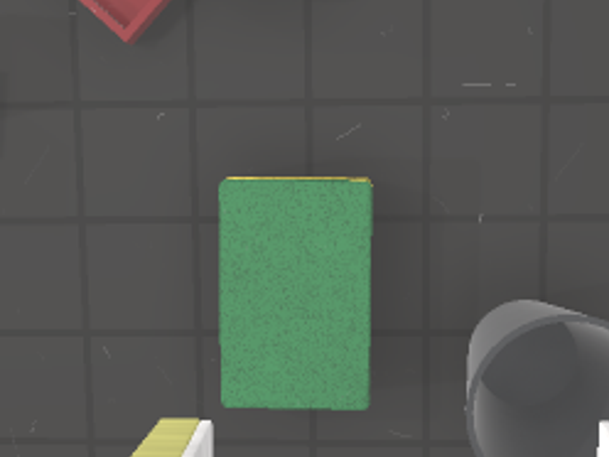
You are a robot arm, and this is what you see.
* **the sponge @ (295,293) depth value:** 0.339 m.
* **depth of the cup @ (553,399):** 0.357 m.
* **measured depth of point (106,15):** 0.348 m.
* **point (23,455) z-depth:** 0.391 m.
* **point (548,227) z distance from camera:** 0.352 m.
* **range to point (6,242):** 0.377 m.
